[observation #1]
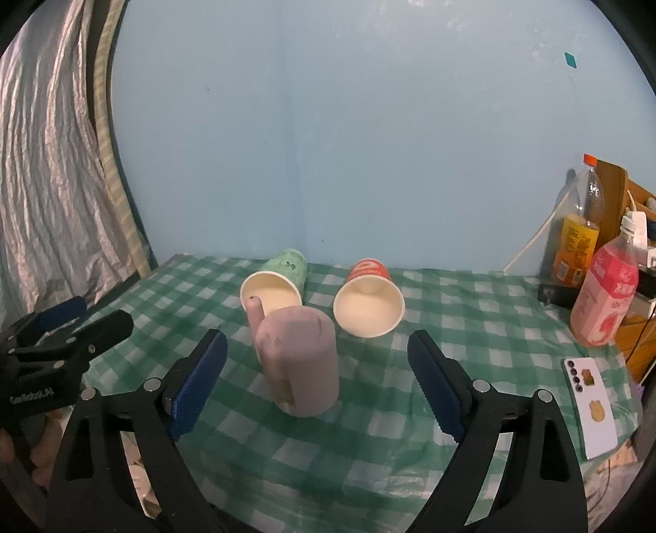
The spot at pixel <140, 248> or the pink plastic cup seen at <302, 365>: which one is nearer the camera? The pink plastic cup seen at <302, 365>.
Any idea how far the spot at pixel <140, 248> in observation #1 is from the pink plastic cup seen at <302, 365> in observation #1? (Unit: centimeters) About 64.0 centimetres.
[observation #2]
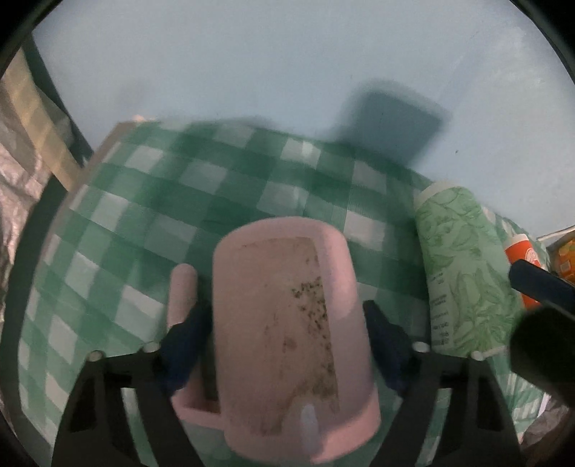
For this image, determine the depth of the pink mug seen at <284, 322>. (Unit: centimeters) About 7.1 centimetres.
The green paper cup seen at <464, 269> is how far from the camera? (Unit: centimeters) About 10.2 centimetres.
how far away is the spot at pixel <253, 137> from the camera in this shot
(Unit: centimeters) About 19.4 centimetres.
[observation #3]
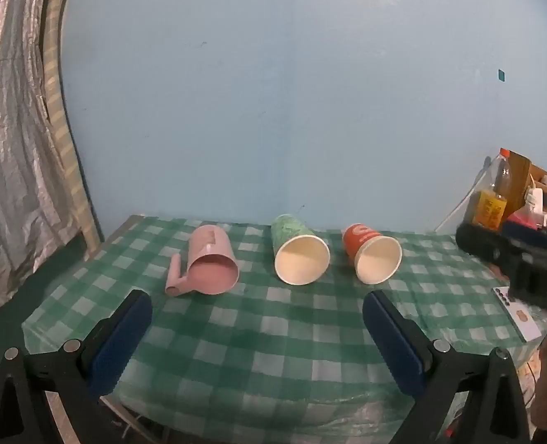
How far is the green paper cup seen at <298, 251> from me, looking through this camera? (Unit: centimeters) About 41.6 centimetres.
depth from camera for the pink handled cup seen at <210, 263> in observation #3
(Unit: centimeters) About 37.2 centimetres.
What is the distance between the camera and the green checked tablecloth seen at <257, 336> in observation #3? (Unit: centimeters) About 29.6 centimetres.
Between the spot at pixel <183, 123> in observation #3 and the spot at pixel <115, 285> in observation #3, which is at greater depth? The spot at pixel <183, 123> in observation #3.
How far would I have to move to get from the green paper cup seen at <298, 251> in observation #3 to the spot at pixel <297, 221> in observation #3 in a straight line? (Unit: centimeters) About 5.2 centimetres.
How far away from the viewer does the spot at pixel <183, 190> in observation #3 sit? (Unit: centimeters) About 53.6 centimetres.
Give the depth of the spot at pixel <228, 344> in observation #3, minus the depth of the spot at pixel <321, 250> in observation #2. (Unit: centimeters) 20.1 centimetres.
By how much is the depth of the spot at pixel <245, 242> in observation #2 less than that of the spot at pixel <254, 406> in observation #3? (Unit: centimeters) 12.2 centimetres.
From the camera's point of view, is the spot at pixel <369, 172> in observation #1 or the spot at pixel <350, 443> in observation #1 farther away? The spot at pixel <369, 172> in observation #1.
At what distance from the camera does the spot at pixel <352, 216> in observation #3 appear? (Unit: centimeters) About 56.4 centimetres.
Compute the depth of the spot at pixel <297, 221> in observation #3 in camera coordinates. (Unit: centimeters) About 43.5 centimetres.
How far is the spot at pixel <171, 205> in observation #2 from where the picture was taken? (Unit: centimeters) About 15.3 centimetres.
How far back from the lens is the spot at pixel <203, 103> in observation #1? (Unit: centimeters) About 40.9 centimetres.
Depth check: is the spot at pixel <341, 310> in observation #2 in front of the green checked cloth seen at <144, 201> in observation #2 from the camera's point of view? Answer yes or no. Yes.
